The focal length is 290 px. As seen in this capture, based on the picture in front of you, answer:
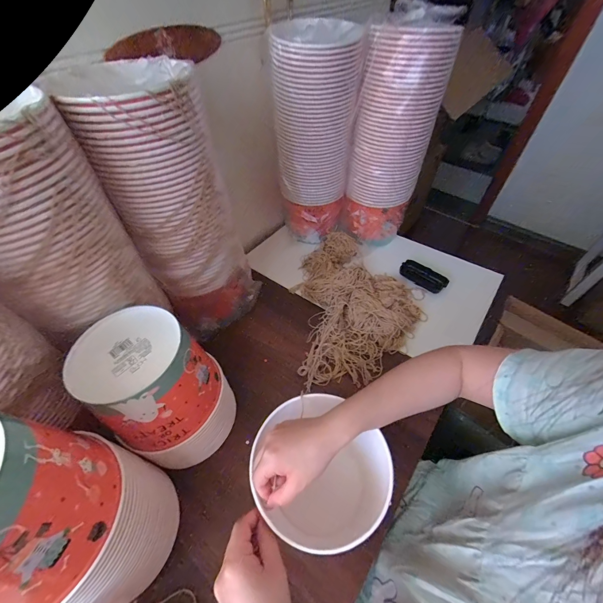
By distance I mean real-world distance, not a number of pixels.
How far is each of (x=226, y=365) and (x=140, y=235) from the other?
0.928 ft

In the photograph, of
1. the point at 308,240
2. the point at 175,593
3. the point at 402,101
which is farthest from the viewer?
the point at 308,240

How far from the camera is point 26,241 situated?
11.11 inches

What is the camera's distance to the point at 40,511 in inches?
8.66

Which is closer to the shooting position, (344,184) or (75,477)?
(75,477)

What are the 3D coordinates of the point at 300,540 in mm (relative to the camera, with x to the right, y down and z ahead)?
(-1, 321, 391)

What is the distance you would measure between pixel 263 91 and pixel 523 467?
27.18 inches

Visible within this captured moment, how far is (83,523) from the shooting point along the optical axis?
253 millimetres

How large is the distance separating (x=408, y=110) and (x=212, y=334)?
0.58 metres

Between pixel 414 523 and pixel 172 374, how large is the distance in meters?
0.40

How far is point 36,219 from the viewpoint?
27.7cm

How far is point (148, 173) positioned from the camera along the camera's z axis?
355 millimetres

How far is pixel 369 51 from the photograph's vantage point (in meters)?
0.50

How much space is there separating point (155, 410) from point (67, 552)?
127mm

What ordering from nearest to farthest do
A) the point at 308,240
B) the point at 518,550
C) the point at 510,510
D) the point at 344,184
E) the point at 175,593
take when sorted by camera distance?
the point at 518,550
the point at 510,510
the point at 175,593
the point at 344,184
the point at 308,240

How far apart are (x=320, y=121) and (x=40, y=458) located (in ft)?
2.11

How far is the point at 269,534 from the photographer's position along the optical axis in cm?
30.4

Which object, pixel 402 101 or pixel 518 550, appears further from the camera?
pixel 402 101

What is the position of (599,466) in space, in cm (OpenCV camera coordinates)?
(23.2, 12.8, 22.6)

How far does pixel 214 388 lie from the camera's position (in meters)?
0.42

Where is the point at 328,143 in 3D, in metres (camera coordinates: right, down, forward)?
(0.056, -0.332, 0.613)

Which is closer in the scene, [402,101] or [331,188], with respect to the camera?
[402,101]

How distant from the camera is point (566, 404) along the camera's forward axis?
25.8 cm
